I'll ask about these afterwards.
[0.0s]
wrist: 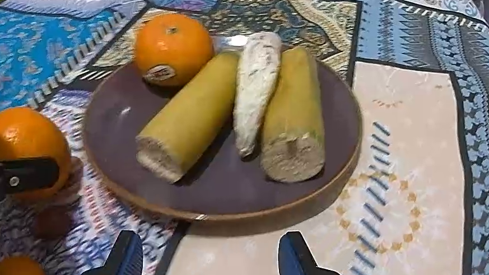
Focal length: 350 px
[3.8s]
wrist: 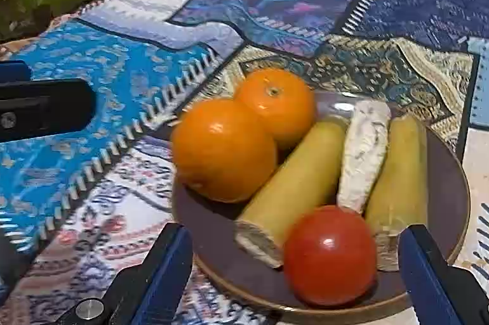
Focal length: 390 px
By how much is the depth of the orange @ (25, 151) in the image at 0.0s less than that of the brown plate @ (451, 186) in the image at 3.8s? 5.2 cm
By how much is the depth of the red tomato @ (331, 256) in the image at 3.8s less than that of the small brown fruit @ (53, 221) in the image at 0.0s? 2.8 cm
